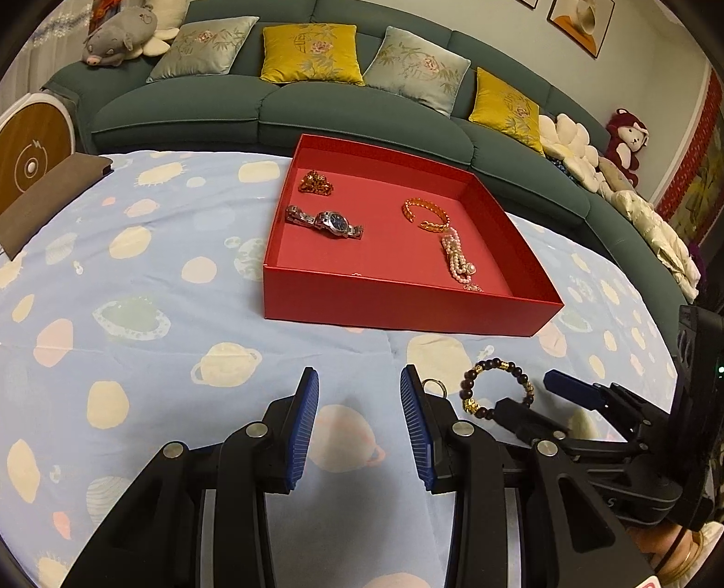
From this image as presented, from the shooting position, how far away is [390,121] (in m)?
0.768

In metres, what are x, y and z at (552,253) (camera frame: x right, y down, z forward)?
(0.306, -0.069, 0.385)

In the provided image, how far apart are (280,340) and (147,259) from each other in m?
0.140

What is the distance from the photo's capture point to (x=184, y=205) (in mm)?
241

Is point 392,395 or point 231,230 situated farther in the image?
point 231,230

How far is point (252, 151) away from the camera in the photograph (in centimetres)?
80.1

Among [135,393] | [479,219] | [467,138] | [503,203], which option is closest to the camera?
[135,393]

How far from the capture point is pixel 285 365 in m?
0.168

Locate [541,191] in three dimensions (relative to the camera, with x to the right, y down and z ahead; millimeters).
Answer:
(696, -405, 905)

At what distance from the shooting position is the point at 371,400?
0.547 feet

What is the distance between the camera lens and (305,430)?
0.091m

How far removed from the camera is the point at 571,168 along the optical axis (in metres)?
1.035

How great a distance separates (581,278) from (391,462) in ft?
1.408

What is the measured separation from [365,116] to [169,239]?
0.754 meters

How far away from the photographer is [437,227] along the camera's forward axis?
30.7 centimetres

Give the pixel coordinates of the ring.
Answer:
[434, 387]

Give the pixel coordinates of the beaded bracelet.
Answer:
(497, 385)

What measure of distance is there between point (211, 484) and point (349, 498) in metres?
0.090

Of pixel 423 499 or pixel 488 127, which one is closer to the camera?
pixel 423 499
